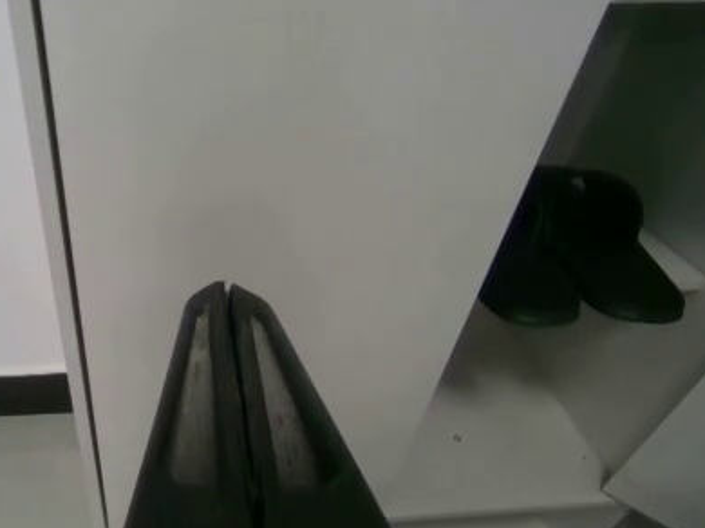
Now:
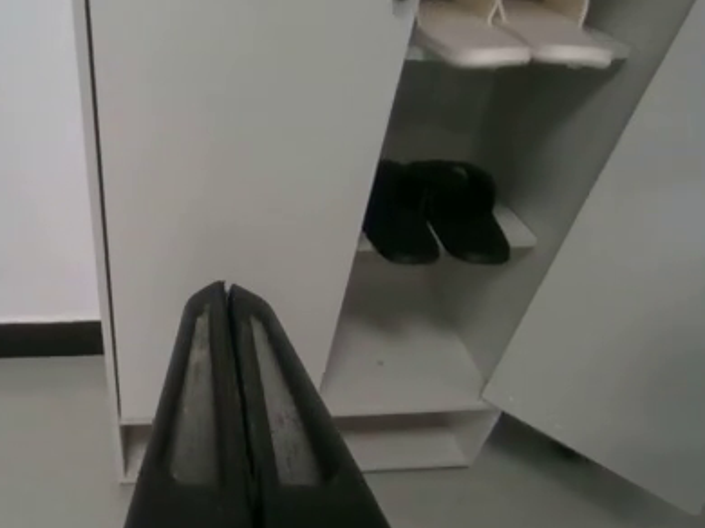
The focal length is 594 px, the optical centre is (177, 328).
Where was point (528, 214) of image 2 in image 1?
[688, 242]
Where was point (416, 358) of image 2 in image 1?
[505, 431]
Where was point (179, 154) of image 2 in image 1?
[183, 165]
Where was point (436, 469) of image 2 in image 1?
out of view
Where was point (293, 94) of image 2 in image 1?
[391, 55]
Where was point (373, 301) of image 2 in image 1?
hidden
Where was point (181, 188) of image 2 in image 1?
[187, 223]
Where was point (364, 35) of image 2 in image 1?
out of view
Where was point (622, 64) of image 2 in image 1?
out of view
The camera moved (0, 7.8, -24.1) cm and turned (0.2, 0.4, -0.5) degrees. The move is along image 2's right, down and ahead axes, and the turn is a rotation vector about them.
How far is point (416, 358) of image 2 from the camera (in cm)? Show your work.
Same point in image 1: (505, 431)
Lens distortion: small
With the camera's turn undone = (505, 431) rotated by (-0.2, -0.4, 0.5) degrees = (499, 436)
Shift in x = 499 - 416 = 83 px
Pixels from centre = 499 - 177 = 322 px
Depth = (focal length * move right - pixels from centre * move ahead) / shift = (594 * 0 - 322 * (-24.1)) / 83 = (0 - (-7760.2)) / 83 = 7760.2 / 83 = 93.5 cm
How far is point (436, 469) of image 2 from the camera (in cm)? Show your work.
Same point in image 1: out of view, so can't triangulate
Depth by eye: about 96.5 cm
